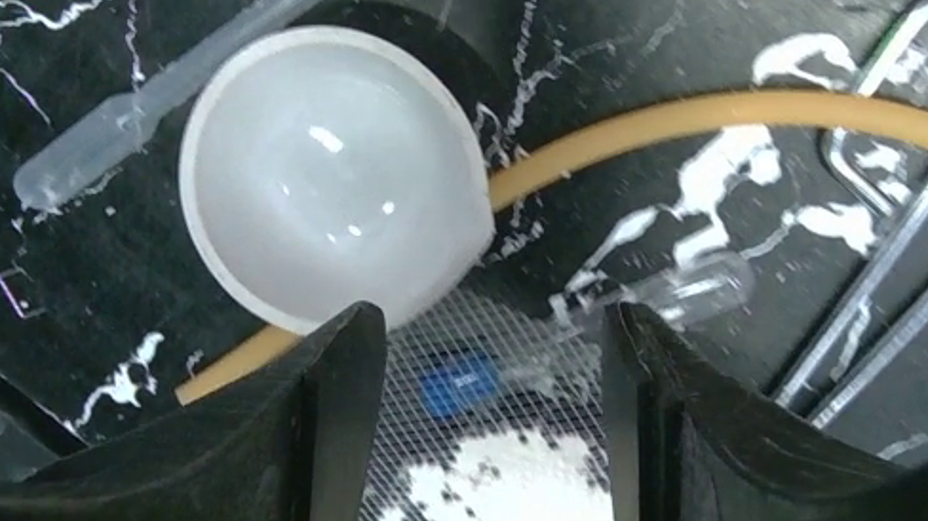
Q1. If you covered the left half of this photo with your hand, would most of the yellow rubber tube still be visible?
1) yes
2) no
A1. 1

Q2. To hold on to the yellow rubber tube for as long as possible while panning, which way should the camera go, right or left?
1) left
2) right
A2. 2

